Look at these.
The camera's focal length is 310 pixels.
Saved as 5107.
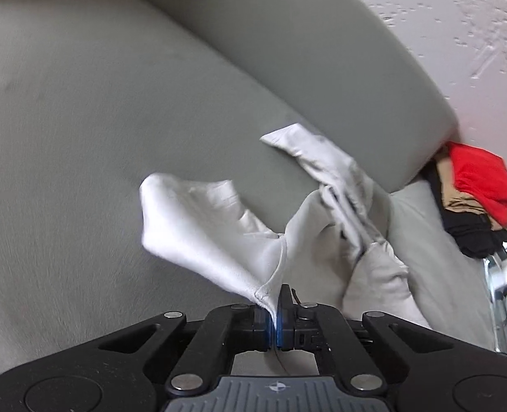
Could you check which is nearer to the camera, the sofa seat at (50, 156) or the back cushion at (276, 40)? the sofa seat
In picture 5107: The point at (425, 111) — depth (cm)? 54.4cm
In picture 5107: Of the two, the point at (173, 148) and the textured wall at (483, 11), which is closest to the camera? the point at (173, 148)
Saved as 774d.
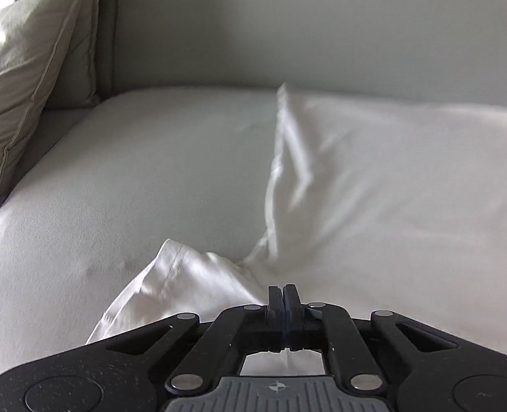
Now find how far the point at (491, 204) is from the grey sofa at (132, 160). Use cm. 42.2cm
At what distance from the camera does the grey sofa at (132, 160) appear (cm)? 36.0cm
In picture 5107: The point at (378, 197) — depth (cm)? 55.8cm
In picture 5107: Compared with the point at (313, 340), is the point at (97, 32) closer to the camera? no
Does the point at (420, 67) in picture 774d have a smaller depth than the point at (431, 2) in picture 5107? yes
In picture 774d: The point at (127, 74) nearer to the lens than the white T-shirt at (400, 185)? no
